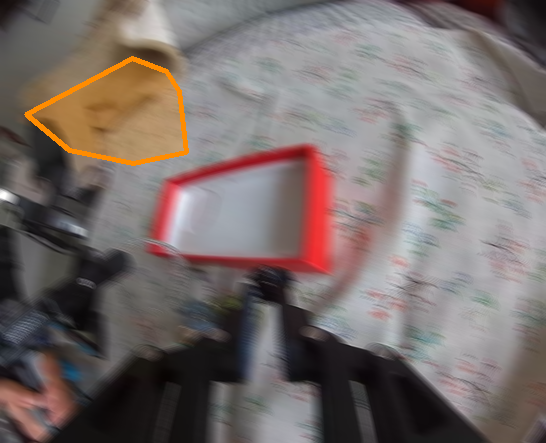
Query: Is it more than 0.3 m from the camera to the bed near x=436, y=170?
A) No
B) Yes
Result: A
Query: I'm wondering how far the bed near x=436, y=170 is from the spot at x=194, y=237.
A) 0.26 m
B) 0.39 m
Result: A
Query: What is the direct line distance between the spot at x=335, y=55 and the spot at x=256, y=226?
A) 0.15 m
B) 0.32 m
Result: B
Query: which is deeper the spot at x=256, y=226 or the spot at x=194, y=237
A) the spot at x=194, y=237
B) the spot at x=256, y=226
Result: A
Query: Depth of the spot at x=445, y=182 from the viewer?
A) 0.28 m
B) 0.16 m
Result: B
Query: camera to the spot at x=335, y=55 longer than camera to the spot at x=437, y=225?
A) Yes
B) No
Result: A
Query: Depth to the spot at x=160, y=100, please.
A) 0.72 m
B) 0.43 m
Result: B
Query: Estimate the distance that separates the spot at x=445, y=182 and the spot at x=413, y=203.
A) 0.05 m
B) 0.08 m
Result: A
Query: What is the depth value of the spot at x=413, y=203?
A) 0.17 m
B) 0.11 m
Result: A
